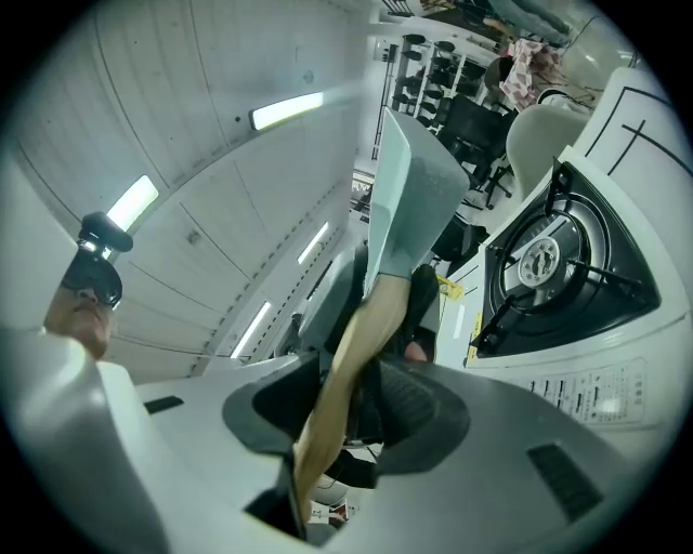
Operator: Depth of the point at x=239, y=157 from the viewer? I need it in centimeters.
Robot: approx. 134.6 cm
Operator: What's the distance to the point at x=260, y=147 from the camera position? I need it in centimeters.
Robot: approx. 149.7 cm
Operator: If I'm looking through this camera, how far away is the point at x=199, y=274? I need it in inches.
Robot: approx. 61.0 in
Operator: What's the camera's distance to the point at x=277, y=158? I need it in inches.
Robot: approx. 71.8 in
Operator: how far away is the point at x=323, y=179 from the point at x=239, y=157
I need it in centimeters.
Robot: approx. 196.4 cm
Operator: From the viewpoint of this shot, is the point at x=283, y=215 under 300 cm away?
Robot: yep
